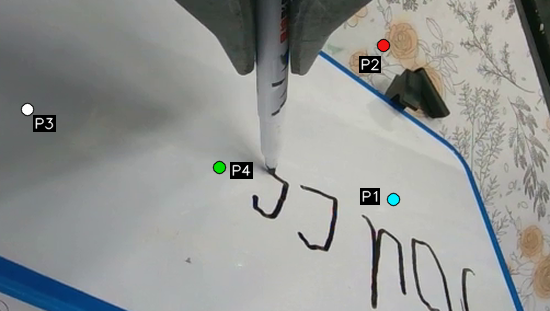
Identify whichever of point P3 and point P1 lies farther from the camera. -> Probably point P1.
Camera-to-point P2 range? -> The camera is 34.2 cm from point P2.
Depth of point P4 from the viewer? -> Close to 17.5 cm.
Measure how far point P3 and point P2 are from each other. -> I'd say 26.4 cm.
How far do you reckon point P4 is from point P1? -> Looks like 10.5 cm.
